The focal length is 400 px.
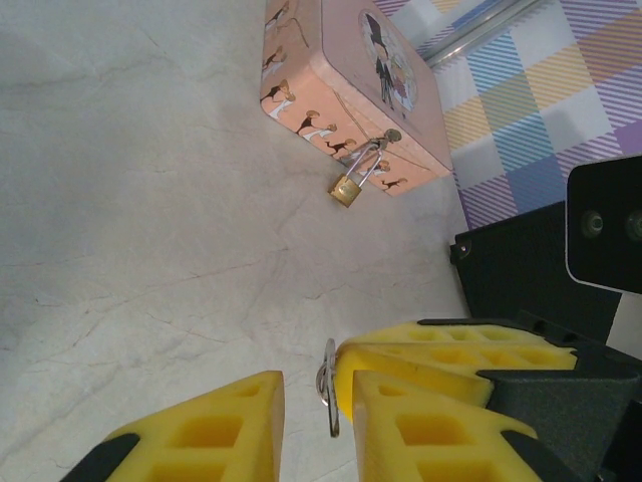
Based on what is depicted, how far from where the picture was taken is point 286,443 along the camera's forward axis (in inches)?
11.48

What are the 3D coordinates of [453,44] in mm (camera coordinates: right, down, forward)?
(287, -409, 808)

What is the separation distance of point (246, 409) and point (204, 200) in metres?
0.251

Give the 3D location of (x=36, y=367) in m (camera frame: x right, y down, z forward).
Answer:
(-0.140, 0.063, 0.196)

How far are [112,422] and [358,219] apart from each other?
318 mm

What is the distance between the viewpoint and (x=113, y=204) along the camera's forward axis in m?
0.249

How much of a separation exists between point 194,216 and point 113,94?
10.0 cm

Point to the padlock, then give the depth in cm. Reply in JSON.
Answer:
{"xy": [348, 189], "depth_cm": 42.4}

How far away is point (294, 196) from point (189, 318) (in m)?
0.167

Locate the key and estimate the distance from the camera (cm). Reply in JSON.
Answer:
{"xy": [327, 394], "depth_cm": 10.6}

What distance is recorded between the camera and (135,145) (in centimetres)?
27.3

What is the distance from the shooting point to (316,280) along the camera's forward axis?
370 mm

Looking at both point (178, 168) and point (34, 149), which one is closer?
point (34, 149)

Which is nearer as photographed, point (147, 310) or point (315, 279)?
point (147, 310)

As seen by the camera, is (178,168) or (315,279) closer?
(178,168)

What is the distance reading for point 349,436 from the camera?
342 millimetres

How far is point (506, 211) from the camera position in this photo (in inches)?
29.47

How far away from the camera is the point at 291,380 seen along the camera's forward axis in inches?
12.33

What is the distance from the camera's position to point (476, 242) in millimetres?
577
